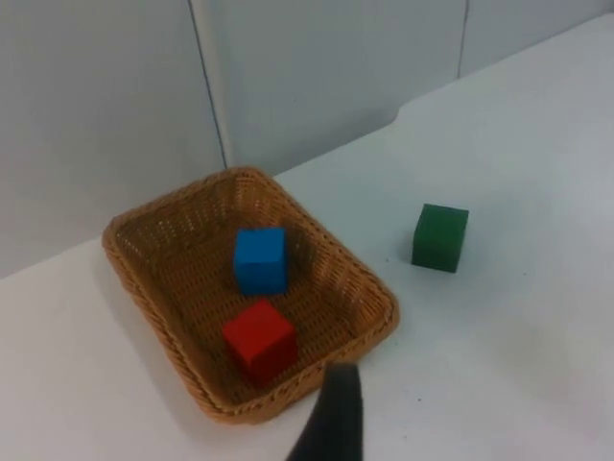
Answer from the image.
From the camera, how far is the spot at pixel (498, 97)? Reply in plain English.
It's about 87.7cm away.
Depth of the spot at pixel (404, 277) from the viewer? Reply in plain English.
The spot at pixel (404, 277) sits about 63.9cm away.
Where along the depth axis is the basket @ (144, 287), counting from the camera? Reply in plain English.
Approximately 56.8cm.
Find the distance between the spot at pixel (182, 178) and the camera. Reply in plain English.
Maybe 73.8cm.
Compute the depth of the spot at pixel (501, 81) in camera coordinates. Reply in plain English.
The camera is 90.7cm from the spot at pixel (501, 81).
Can you tell how far the spot at pixel (445, 235) is from the camera? Reply in plain English.
61.0cm.
How far from the camera would you say the spot at pixel (143, 188) is? Reply in plain English.
The spot at pixel (143, 188) sits about 71.5cm away.
Check: the spot at pixel (596, 241) nearer than 80cm to camera? (Y/N)
Y
